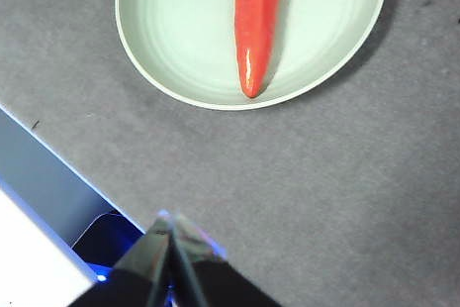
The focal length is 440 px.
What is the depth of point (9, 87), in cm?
39.4
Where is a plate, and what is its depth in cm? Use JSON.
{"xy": [174, 4], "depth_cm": 37.1}
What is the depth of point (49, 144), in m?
0.370
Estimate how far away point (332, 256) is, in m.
0.294
